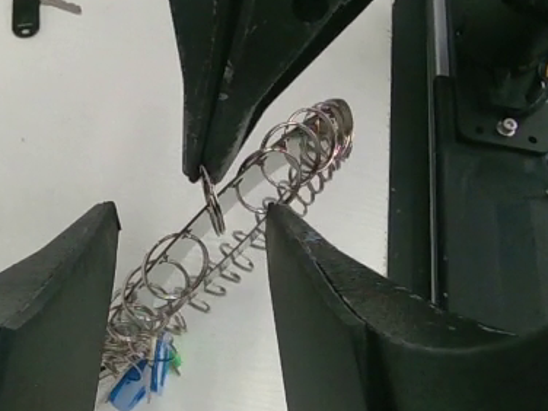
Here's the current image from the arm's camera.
(1) does the gripper need to shift right to line up with the black-tagged key at 25,6
Reply YES or NO.
Solution: NO
(2) Robot, how far forward along the approach axis is the black-tagged key at 25,6 from your fingertips? Roughly is fine.
Solution: 30 cm
